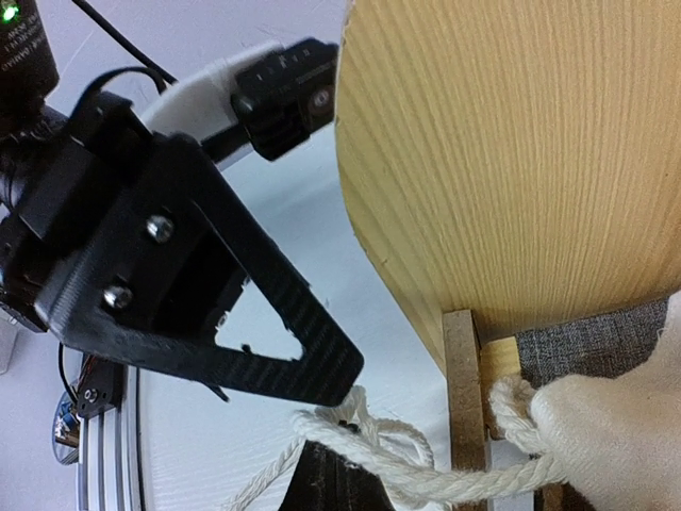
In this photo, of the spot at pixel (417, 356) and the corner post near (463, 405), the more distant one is the spot at pixel (417, 356).
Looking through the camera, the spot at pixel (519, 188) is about 6.7 cm away.
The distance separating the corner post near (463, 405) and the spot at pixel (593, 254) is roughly 5.4 cm.
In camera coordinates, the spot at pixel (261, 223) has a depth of 34.5 cm.
